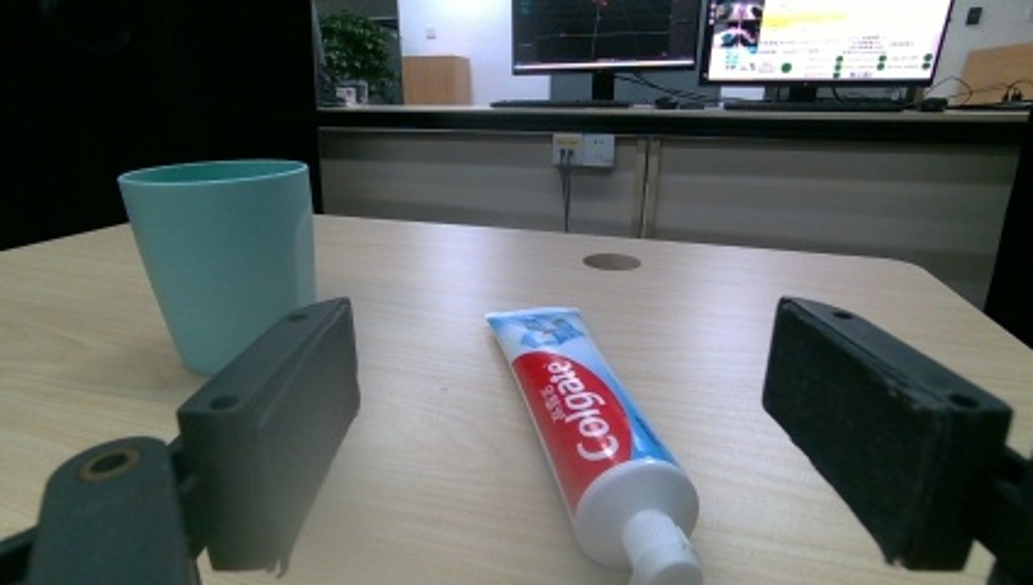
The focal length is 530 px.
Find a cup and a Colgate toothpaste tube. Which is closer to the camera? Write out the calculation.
Cup: pixel (220, 213), depth ≈ 23.6 cm
Colgate toothpaste tube: pixel (622, 481), depth ≈ 14.9 cm
Comparison: 14.9 < 23.6
Closer to the camera: Colgate toothpaste tube
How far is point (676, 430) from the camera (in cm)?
22.9
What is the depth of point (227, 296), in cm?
25.2
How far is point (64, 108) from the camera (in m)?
1.185
